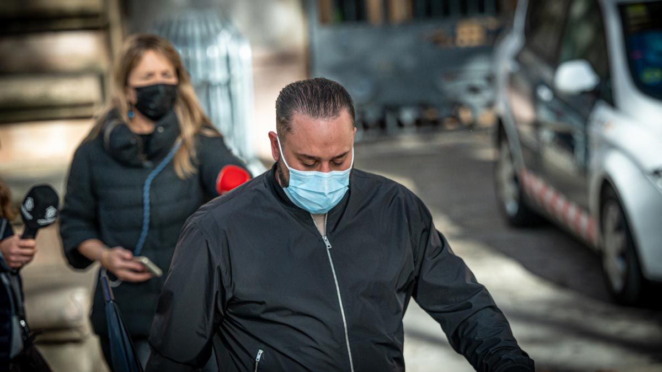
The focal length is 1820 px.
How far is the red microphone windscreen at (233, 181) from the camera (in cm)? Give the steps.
Edges: (216, 191), (249, 173)
True span ≈ 13.4 cm
Span in pixels = √((249 − 216)² + (191 − 173)²) = 38 px
Distance from the camera = focal length × true span ÷ span in pixels = 1820 × 13.4 ÷ 38 = 641.8 cm
